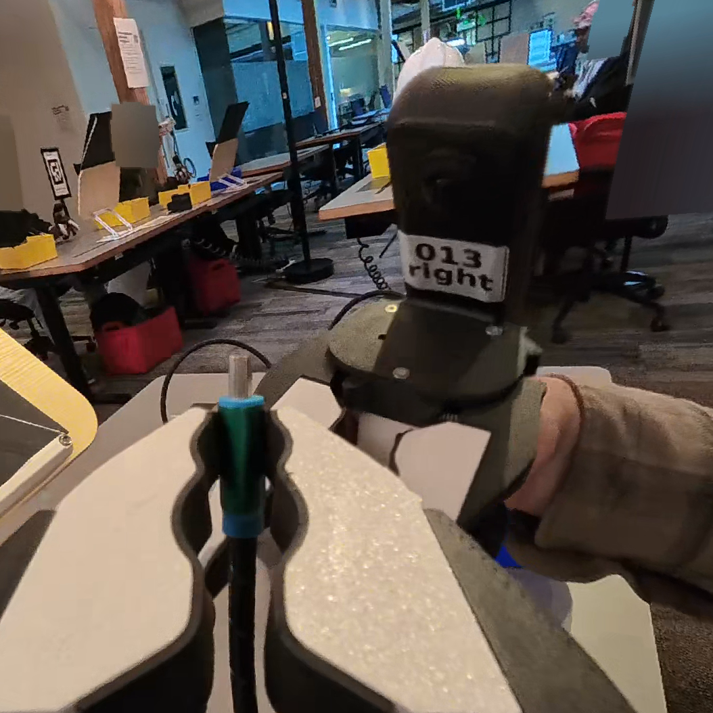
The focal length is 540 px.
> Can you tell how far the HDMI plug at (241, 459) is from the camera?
Roughly 4.7 in from the viewpoint.
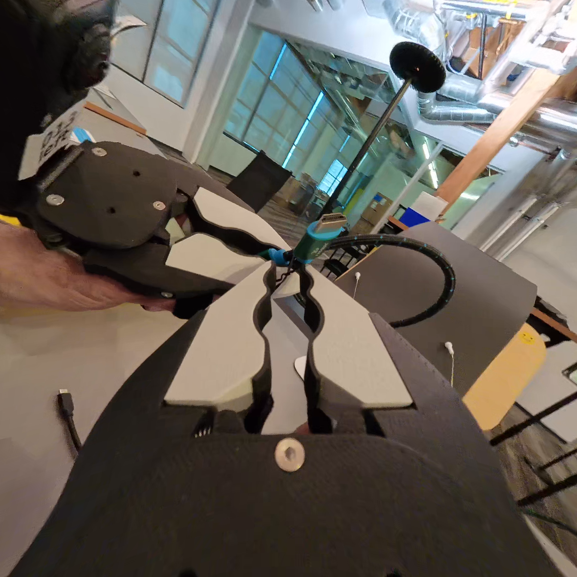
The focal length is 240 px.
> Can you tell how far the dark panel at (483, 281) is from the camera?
Roughly 20.4 in from the viewpoint.
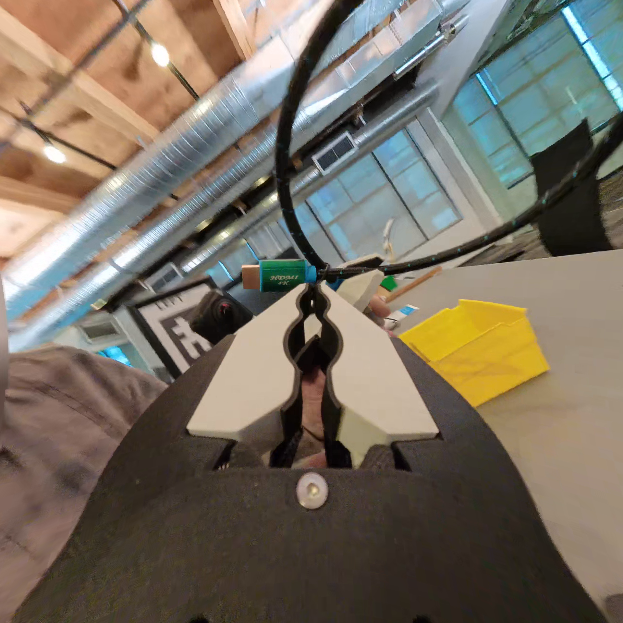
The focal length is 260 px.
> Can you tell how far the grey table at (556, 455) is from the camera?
Roughly 10.9 in from the viewpoint.
